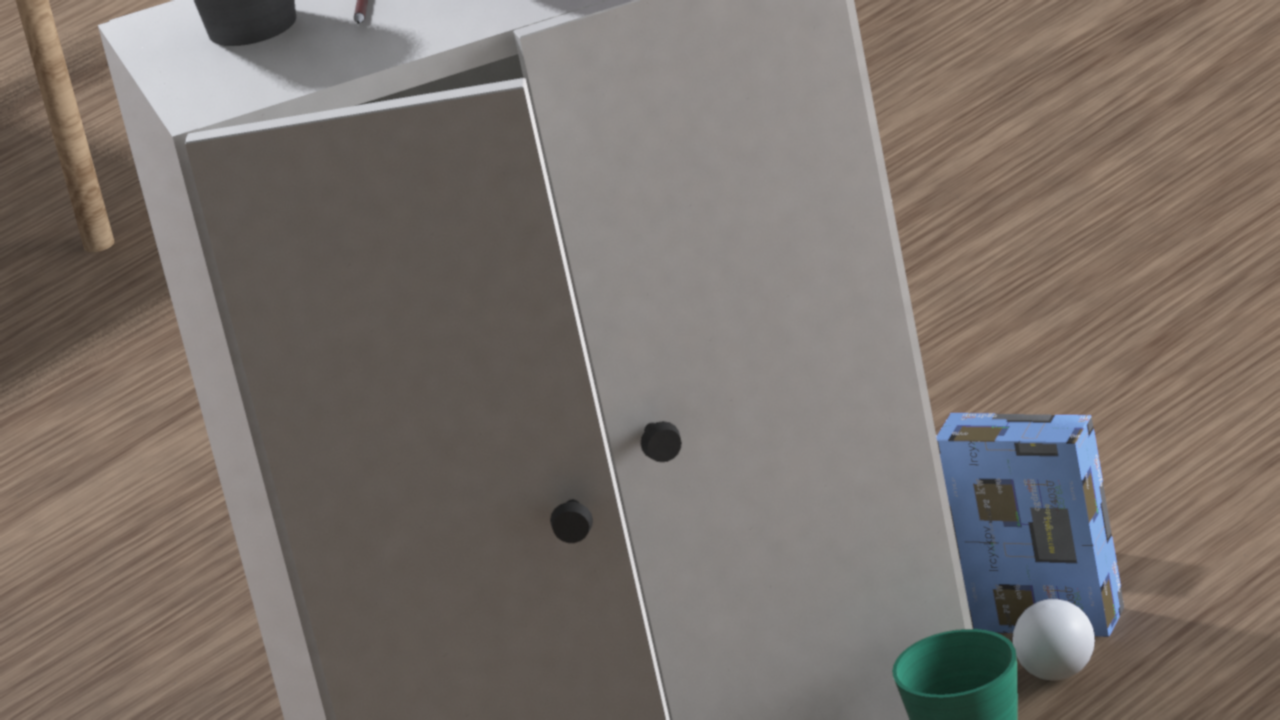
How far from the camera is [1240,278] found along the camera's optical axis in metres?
3.85

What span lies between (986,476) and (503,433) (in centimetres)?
44.4

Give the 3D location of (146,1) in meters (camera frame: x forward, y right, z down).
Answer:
(4.820, -0.496, -0.360)

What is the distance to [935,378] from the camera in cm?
379.7

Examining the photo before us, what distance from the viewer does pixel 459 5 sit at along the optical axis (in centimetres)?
310.1

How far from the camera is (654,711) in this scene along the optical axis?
10.423 ft

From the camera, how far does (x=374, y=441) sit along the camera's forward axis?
3087 millimetres

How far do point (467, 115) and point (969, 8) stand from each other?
150.5 centimetres

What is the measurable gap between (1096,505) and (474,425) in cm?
52.4

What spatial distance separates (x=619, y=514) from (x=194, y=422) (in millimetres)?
943

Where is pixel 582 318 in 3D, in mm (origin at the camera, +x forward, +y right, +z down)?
(3129, -38, -27)

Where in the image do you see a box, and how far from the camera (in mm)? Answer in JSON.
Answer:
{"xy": [1029, 517], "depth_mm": 3379}

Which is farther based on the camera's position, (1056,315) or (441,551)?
(1056,315)

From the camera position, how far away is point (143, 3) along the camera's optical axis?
4.82 m

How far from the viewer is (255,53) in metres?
3.10

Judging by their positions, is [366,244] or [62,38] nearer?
[366,244]

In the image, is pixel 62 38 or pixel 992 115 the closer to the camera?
pixel 992 115

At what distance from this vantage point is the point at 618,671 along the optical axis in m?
3.16
